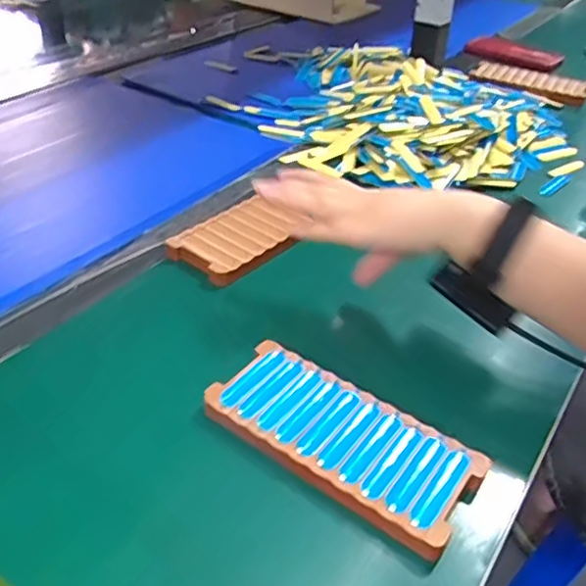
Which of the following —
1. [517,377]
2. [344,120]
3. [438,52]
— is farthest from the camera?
[438,52]

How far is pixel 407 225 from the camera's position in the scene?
0.433 m

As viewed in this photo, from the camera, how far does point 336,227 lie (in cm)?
45.5

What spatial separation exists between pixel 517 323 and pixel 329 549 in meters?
0.224

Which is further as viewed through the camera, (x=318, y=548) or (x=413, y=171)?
(x=413, y=171)

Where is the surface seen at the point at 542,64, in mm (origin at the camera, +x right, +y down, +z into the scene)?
(397, -365, 978)

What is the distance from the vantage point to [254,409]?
0.406m

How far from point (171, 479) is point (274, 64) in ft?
2.678

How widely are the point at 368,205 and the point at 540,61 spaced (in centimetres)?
70.7

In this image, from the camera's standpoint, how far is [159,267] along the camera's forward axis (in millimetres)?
549

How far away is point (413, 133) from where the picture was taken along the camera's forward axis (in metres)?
0.727

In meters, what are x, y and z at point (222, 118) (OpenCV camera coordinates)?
(-0.095, -0.238, 0.837)

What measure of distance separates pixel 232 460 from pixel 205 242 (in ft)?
0.766

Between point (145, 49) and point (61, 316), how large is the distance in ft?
2.454

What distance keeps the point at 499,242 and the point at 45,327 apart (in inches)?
13.65

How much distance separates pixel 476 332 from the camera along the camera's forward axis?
47.7 cm

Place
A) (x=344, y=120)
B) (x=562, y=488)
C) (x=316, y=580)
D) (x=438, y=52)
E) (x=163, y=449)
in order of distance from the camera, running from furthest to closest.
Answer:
(x=438, y=52)
(x=344, y=120)
(x=562, y=488)
(x=163, y=449)
(x=316, y=580)

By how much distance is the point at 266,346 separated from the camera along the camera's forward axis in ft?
1.502

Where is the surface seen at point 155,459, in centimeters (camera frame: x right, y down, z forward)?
(-8.7, 10.5, 38.8)

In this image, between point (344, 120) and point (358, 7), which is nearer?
point (344, 120)

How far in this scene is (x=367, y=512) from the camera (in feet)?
1.171

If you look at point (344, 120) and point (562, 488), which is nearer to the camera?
point (562, 488)

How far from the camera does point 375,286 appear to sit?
51.2cm
